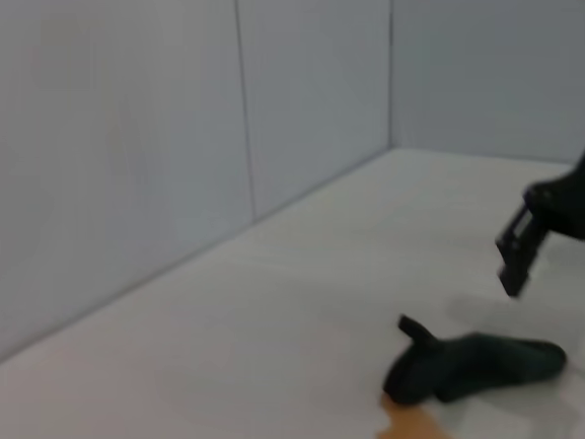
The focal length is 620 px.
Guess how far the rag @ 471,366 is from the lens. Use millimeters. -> 443
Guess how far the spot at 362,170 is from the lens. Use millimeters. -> 960
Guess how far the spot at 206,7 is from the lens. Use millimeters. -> 635
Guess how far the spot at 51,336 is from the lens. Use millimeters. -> 559
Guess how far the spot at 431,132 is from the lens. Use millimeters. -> 1015
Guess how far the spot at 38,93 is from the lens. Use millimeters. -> 501
